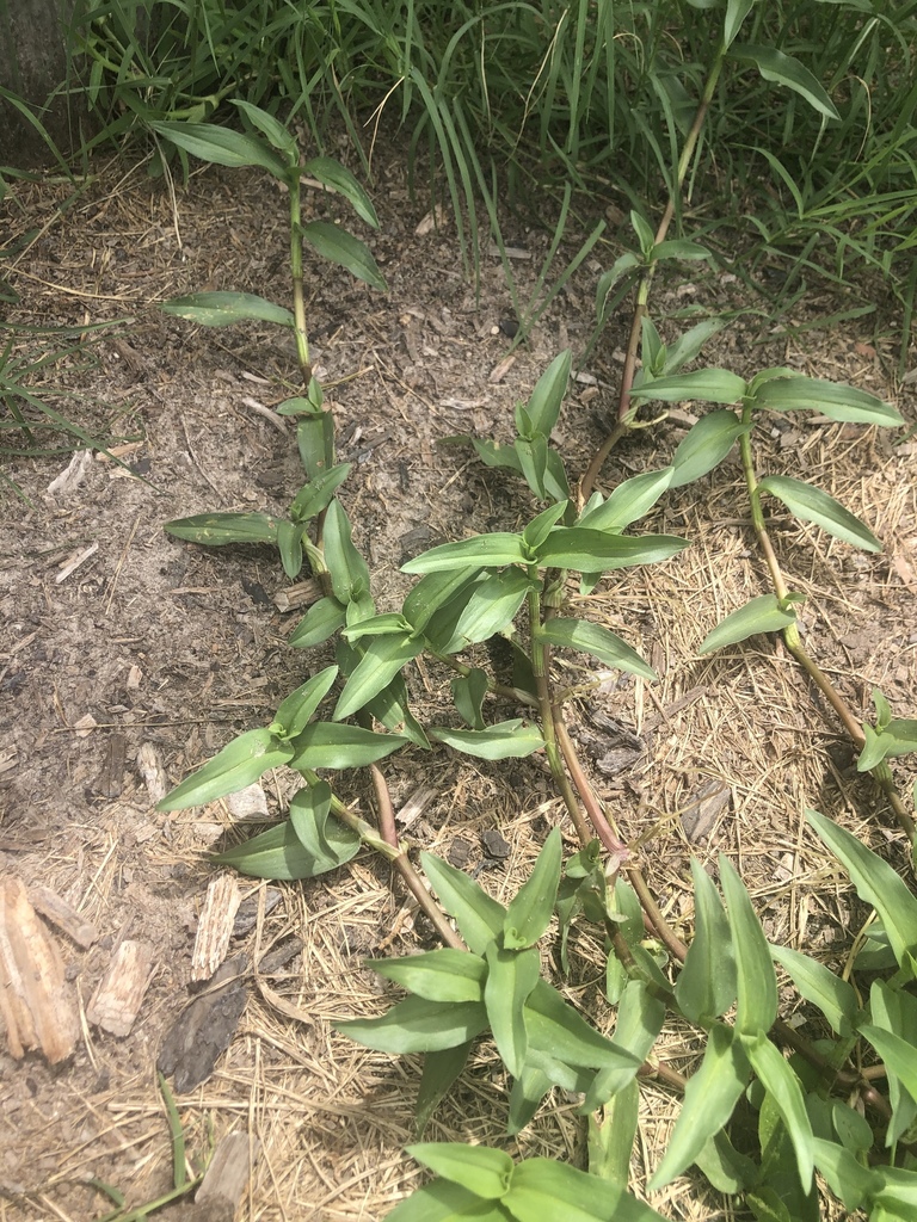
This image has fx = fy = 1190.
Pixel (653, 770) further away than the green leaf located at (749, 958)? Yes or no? yes
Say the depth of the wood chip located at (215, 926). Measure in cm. 43.0 cm
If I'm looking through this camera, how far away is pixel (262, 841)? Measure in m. 0.432 m
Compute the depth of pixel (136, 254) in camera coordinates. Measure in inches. 19.8 in
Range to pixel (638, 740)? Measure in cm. 46.7 cm
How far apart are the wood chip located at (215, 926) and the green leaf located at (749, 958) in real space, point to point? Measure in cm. 18.7 cm
